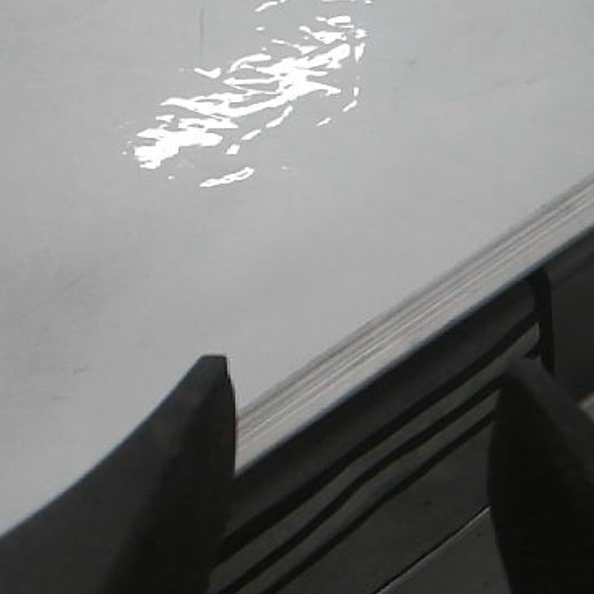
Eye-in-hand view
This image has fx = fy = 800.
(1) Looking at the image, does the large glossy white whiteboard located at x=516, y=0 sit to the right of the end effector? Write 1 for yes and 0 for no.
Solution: 1
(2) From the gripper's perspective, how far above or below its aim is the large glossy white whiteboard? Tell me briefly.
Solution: Approximately 3 centimeters up.
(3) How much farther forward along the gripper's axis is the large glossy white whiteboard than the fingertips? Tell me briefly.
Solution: Roughly 23 centimeters.
